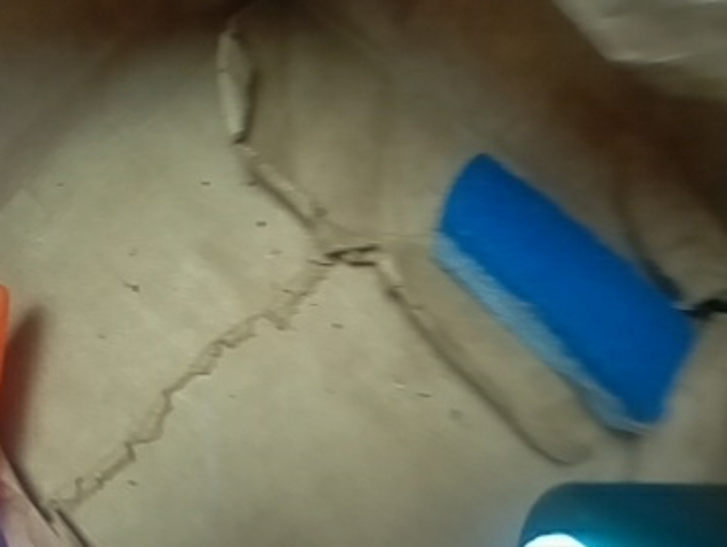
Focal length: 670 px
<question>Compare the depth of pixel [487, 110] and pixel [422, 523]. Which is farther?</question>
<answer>pixel [487, 110]</answer>
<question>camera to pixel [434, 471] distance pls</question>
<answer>about 17.1 centimeters</answer>
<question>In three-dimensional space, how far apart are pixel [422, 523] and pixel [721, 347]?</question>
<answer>about 8.3 centimeters</answer>
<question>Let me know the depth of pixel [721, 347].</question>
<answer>about 16.8 centimeters</answer>
